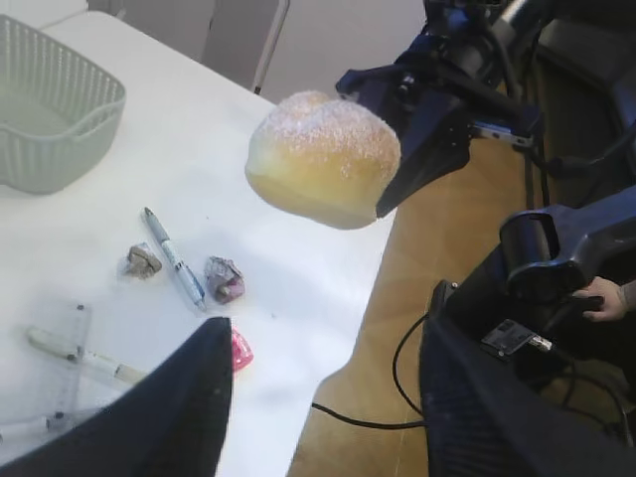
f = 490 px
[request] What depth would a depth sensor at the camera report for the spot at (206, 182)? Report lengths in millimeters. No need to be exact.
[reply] About 641 mm.
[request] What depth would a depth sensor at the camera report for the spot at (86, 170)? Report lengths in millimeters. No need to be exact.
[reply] About 572 mm.
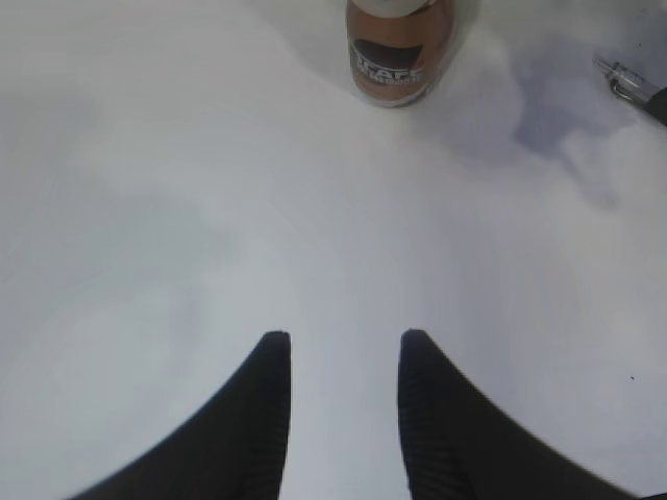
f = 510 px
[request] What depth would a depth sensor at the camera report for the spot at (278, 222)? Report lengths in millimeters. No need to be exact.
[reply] About 343 mm.
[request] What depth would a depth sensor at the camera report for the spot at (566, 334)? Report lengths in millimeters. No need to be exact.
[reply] About 322 mm.
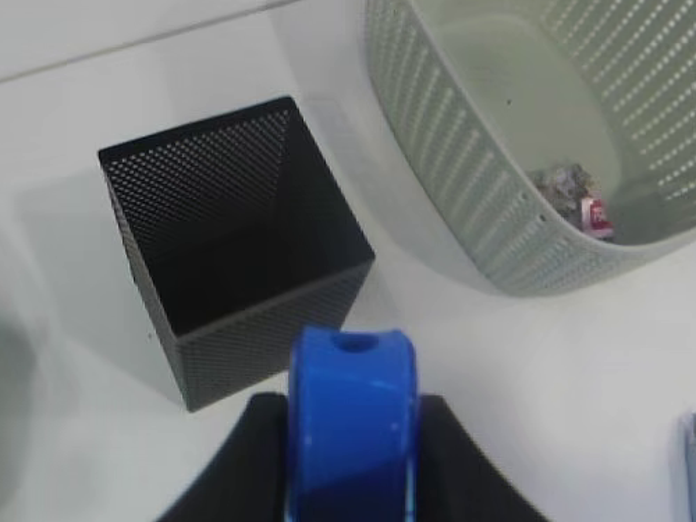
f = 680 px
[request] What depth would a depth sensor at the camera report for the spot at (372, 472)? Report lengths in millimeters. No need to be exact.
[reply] About 97 mm.
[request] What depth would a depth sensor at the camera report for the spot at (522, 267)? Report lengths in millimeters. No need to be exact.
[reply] About 316 mm.
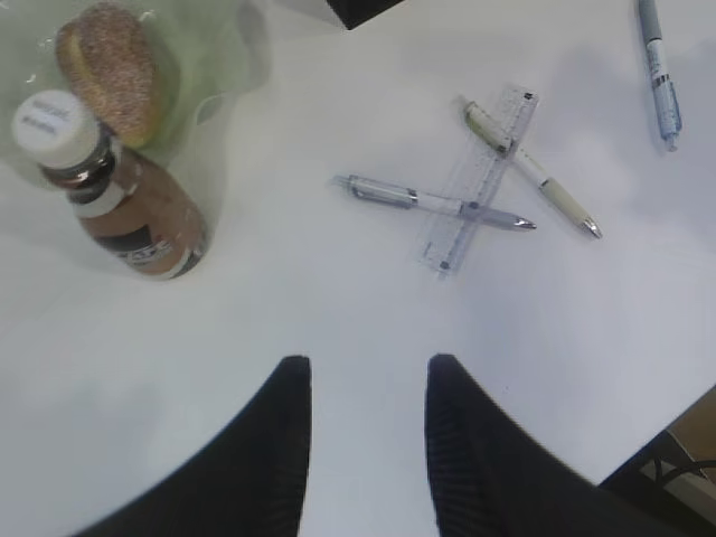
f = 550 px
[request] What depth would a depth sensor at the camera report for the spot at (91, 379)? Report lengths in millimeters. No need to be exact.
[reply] About 369 mm.
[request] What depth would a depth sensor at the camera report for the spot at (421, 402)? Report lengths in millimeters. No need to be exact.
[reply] About 362 mm.
